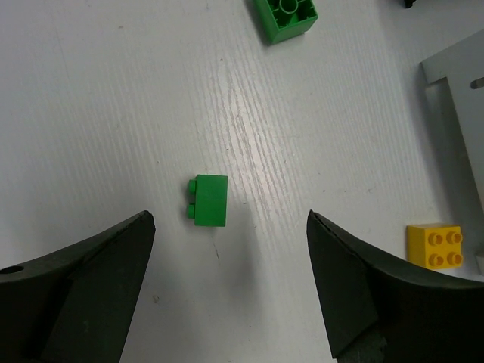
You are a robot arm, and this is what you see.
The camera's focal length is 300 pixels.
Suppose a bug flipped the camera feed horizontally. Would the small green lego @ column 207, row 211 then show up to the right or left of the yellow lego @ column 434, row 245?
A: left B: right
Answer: B
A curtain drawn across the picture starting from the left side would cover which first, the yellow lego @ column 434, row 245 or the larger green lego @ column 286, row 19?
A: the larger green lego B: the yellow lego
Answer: A
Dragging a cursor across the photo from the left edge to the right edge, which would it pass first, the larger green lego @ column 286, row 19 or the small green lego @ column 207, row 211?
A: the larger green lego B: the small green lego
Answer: B
